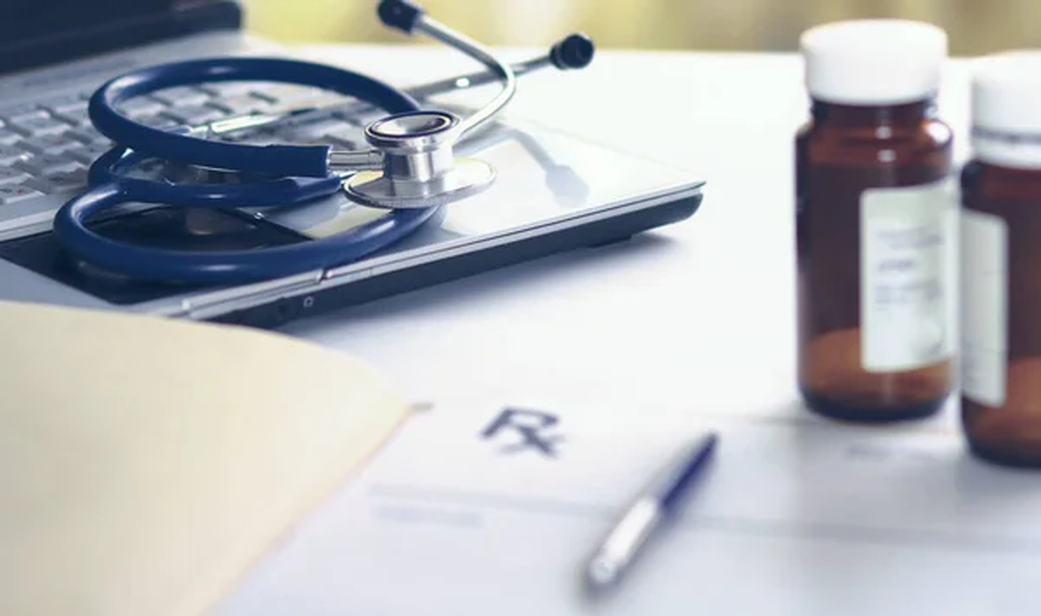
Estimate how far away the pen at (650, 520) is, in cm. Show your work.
Opposite edges: (713, 432), (588, 585)
Physical size across the view ≈ 5.7 cm
Size in pixels = sqrt((713 - 588)^2 + (585 - 432)^2) = 198 px
Focal length ≈ 2590 px
Distance = focal length * physical size / size in pixels = 2590 * 5.7 / 198 = 74.6 cm
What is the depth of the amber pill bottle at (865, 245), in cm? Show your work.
Opposite edges: (875, 20), (875, 420)
Physical size across the view ≈ 12.3 cm
Size in pixels = 420 - 20 = 400 px
Distance = focal length * physical size / size in pixels = 2590 * 12.3 / 400 = 79.6 cm
